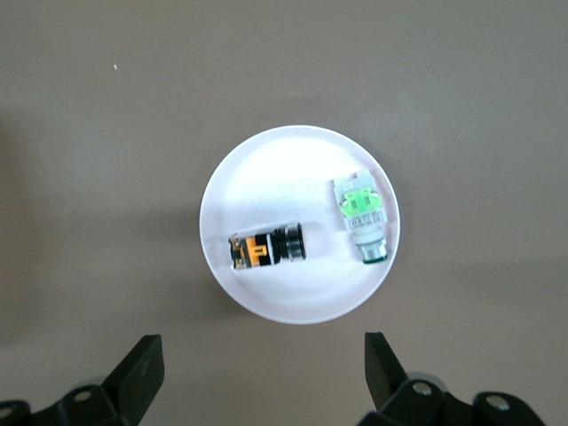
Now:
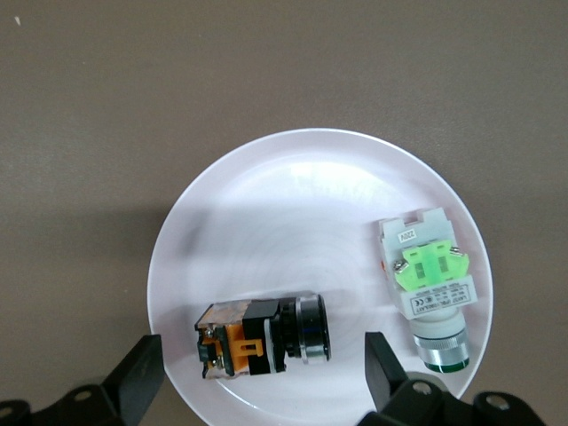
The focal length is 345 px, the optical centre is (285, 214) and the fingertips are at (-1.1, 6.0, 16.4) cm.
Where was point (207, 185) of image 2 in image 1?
[230, 163]
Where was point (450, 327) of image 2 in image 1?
[373, 237]
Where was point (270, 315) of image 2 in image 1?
[270, 232]
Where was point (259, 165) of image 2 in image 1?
[260, 149]
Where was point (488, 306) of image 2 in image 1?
[397, 227]
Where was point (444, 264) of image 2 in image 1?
[367, 200]
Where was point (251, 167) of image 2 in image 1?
[256, 150]
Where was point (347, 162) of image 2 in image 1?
[314, 145]
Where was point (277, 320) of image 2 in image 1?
[274, 235]
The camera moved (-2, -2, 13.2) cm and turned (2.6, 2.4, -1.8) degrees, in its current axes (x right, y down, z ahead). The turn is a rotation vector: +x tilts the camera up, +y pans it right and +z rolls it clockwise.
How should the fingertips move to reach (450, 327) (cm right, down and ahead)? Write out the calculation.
In image 1: (373, 237)
Lens distortion: small
Corrected for the turn = (373, 237) rotated by (-2.6, -2.4, 1.8) degrees = (357, 255)
Shift in x = 357 - 450 = -93 px
Pixels from centre = 357 - 285 = 72 px
Depth = (focal length * move right - pixels from centre * move ahead) / shift = (345 * (-2) - 72 * 13.2) / (-93) = (-690 - 950.4) / (-93) = -1640.4 / (-93) = 17.6 cm
Right of the camera: about 8.5 cm
Down from the camera: about 5.9 cm
Offset = (right, down, depth) - fingertips = (8.5, 5.9, 17.6) - (-1.1, 6.0, 16.4) = (9.6, -0.1, 1.2) cm
If I closed now, would that point be between the fingertips? no
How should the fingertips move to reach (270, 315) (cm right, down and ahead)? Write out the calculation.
In image 1: (270, 232)
Lens distortion: small
Corrected for the turn = (270, 232) rotated by (-2.6, -2.4, 1.8) degrees = (255, 247)
Shift in y = 247 - 315 = -68 px
Pixels from centre = 247 - 214 = 33 px
Depth = (focal length * move down - pixels from centre * move ahead) / shift = (345 * (-2) - 33 * 13.2) / (-68) = (-690 - 435.6) / (-68) = -1125.6 / (-68) = 16.6 cm
Right of the camera = (x - centre x) * depth / focal length = (270 - 285) * 16.6 / 345 = -0.7 cm
Down from the camera = (y - centre y) * depth / focal length = (315 - 214) * 16.6 / 345 = 4.9 cm
Offset = (right, down, depth) - fingertips = (-0.7, 4.9, 16.6) - (-1.1, 6.0, 16.4) = (0.4, -1.1, 0.2) cm
If I closed now, would that point be between the fingertips? maybe
